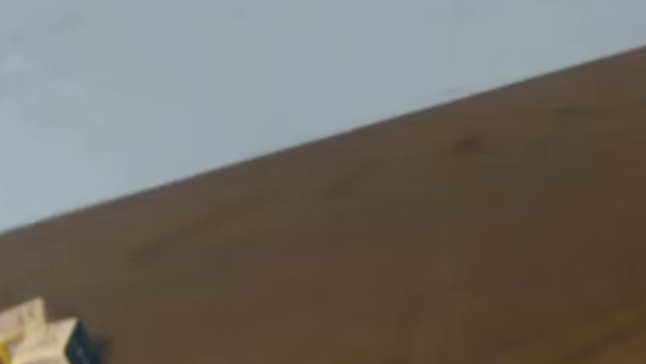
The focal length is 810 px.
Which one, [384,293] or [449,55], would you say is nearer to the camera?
[384,293]

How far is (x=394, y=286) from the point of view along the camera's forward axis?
425 mm

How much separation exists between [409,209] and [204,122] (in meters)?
0.193

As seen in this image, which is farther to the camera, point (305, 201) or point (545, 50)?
point (545, 50)

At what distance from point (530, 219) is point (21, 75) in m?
0.372

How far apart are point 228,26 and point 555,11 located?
237 mm

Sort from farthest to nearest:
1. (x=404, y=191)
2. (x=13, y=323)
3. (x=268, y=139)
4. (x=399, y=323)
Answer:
(x=268, y=139), (x=404, y=191), (x=13, y=323), (x=399, y=323)

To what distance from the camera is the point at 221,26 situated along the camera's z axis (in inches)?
22.73

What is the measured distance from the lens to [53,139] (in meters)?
0.606

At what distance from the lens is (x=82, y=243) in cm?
57.7

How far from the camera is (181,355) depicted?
16.67 inches

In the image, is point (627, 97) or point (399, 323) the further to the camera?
point (627, 97)

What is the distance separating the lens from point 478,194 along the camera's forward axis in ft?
1.590

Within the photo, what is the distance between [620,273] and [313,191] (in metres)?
0.228

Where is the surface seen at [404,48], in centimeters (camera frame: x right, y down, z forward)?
(6.0, -9.7, 59.4)

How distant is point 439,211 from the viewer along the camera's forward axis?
0.479 metres

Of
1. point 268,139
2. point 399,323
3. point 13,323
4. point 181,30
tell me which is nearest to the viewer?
point 399,323

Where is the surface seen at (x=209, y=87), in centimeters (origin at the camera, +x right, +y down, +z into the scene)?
(-8.3, -6.8, 59.6)

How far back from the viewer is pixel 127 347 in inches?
17.43

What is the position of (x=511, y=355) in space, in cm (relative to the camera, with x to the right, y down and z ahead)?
(8.4, 7.7, 35.3)

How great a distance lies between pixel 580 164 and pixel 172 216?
0.280 meters

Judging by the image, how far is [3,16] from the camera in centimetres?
56.4

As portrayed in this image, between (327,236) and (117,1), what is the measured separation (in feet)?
0.744
